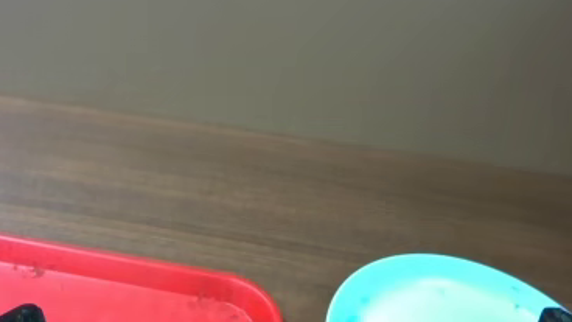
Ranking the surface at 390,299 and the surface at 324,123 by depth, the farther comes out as the surface at 324,123.
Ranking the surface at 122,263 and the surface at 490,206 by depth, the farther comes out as the surface at 490,206.
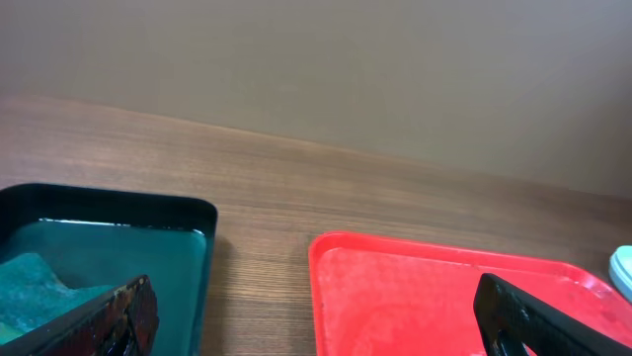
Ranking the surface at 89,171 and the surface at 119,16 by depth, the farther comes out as the surface at 119,16.
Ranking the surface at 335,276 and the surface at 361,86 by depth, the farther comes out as the surface at 361,86.
